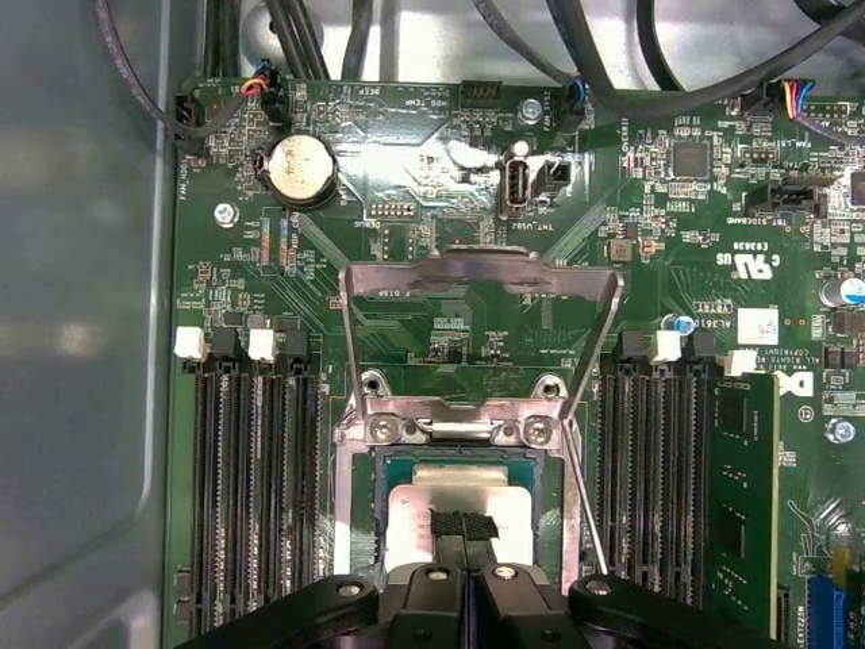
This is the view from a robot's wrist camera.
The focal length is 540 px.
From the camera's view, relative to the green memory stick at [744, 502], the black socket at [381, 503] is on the left.
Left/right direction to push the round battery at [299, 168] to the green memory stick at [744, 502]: right.
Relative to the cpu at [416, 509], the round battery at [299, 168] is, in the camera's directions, 1 inch left, 4 inches up and 0 inches forward.
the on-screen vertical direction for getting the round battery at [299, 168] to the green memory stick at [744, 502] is down
